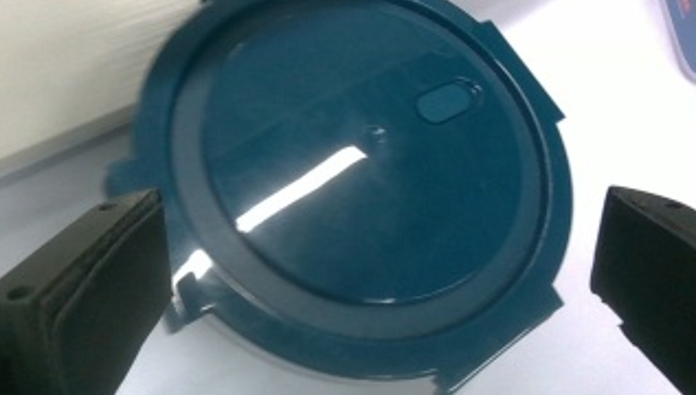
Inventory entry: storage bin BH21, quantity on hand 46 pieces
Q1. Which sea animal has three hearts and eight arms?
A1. An octopus

Q2. From the camera, how far is the teal lid at <352, 178>, in centimeters?
A2. 14.8

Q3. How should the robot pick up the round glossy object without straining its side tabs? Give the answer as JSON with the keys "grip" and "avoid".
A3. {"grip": "hold it gently by the solid outer rim", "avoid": "pulling or bending the side flaps"}

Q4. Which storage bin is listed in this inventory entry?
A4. BH21

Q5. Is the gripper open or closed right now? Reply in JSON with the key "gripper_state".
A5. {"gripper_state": "open"}

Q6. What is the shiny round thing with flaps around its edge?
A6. A food container lid

